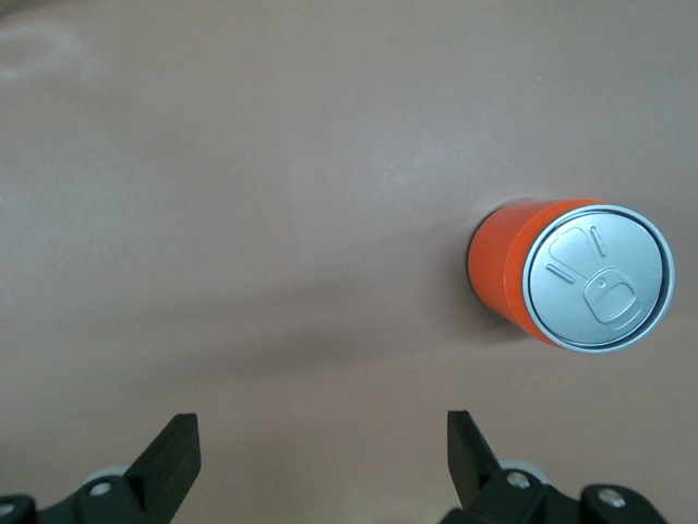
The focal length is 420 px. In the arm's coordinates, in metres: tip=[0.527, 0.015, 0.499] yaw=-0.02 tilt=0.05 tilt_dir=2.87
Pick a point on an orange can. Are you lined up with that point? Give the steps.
Orange can: at (580, 272)
Where the gripper would land: (356, 268)
Offset right in the image ≈ 0.251 m
Offset up in the image ≈ 0.016 m
Image right, in the arm's axes = (cos(yaw), sin(yaw)) = (cos(-0.02), sin(-0.02)) = (1.000, -0.020)
Image up, in the arm's axes = (-sin(yaw), cos(yaw)) = (0.020, 1.000)
Move = offset right * image right + offset up * image up = 0.251 * (1.000, -0.020) + 0.016 * (0.020, 1.000) = (0.251, 0.011) m
Target = tip + move = (0.527, 0.015) + (0.251, 0.011) = (0.778, 0.026) m
Length of the move = sqrt(0.251^2 + 0.011^2) = 0.251 m
Lined up (within 0.02 m)? 0.251 >= 0.02, so no
